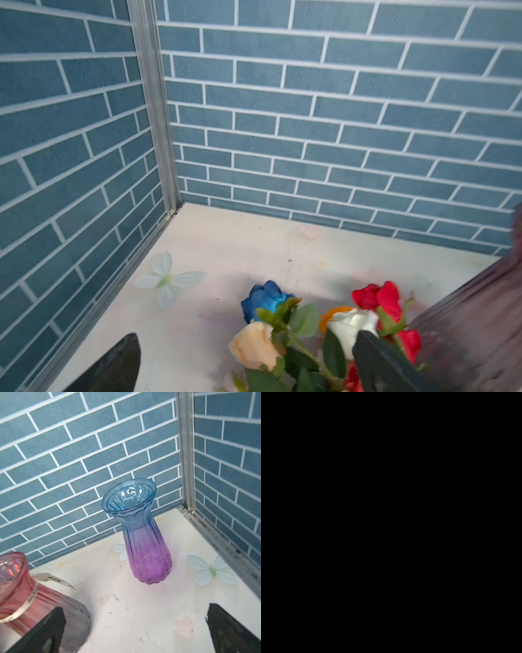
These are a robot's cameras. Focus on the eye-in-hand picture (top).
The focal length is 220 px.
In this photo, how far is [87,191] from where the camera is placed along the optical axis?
1.115 ft

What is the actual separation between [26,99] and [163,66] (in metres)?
0.241

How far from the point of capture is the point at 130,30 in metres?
0.400

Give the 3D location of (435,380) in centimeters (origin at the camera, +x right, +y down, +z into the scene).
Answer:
(20.6, 20.3, 25.6)

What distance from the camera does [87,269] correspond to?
351mm

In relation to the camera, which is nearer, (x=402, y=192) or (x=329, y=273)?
(x=329, y=273)

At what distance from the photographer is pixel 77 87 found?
1.017 feet

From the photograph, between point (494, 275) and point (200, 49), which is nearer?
point (494, 275)

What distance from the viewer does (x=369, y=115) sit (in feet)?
1.405

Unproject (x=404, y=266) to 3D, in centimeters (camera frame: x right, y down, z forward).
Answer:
(28.1, 13.3, 44.4)

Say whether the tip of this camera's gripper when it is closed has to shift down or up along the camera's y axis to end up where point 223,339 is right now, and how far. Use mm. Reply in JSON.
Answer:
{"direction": "down", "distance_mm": 128}

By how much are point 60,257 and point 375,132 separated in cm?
56.8

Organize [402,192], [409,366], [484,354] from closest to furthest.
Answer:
[409,366] → [484,354] → [402,192]

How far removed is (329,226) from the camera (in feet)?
1.812

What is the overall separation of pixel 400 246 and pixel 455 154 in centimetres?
19.2

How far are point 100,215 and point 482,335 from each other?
0.538m

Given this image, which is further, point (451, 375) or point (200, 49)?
point (200, 49)

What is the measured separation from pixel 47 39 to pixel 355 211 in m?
0.585

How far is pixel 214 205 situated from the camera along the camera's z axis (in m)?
0.575

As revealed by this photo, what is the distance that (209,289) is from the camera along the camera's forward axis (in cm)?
35.2

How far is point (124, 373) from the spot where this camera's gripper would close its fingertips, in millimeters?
46

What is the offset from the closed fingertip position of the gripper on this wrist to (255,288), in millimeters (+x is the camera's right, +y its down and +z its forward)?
(-1, 56, 191)

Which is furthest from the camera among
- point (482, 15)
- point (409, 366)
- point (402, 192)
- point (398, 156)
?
point (402, 192)

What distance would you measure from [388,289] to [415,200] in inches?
11.19

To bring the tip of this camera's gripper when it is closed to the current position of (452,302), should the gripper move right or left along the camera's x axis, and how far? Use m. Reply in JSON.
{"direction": "right", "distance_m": 0.223}

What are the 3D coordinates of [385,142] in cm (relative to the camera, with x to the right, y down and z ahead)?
(23.6, -9.2, 44.6)

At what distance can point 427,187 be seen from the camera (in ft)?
1.560
